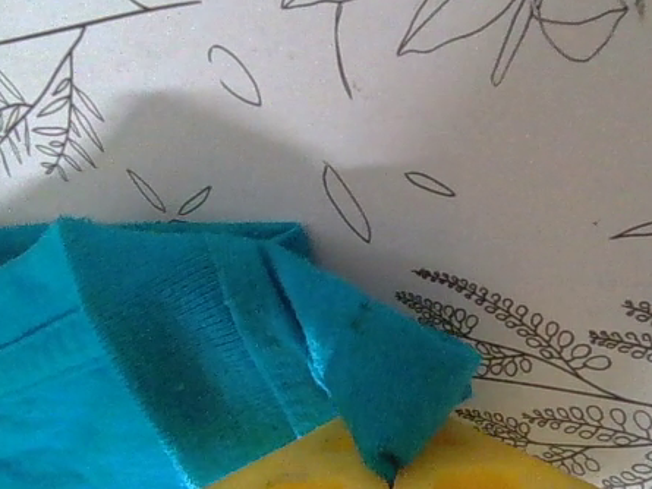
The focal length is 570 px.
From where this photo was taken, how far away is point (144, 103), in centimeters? 9.5 cm
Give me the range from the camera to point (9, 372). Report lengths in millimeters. 122 mm
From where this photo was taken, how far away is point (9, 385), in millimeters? 125 mm
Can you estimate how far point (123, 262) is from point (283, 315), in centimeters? 2.5 cm
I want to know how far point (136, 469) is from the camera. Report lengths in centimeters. 12.2 cm
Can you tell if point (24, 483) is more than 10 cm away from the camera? Yes
